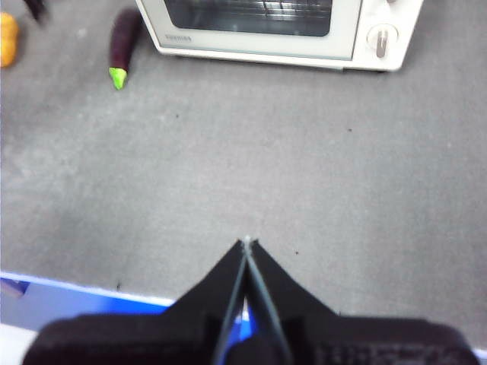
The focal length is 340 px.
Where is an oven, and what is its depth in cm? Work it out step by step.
Pixel: (251, 47)
Edges: (150, 35), (412, 35)
Span in the image = 412 − 150 = 262 px
Real span ≈ 36.1 cm
Depth = focal length × real span ÷ span in the image = 340 × 36.1 ÷ 262 = 46.8 cm
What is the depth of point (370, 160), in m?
0.438
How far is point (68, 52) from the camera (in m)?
0.597
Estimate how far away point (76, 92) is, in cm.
54.8
